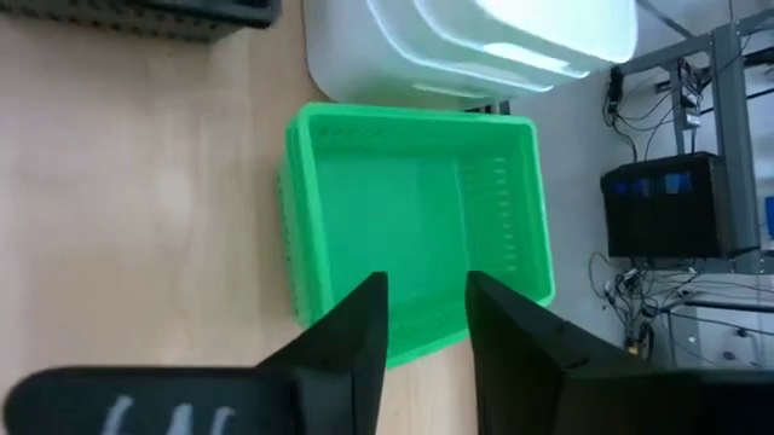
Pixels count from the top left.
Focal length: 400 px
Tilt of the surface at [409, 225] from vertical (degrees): 87 degrees
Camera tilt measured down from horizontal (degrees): 54 degrees
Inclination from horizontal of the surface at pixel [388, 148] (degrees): 82 degrees
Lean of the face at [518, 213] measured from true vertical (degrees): 5 degrees
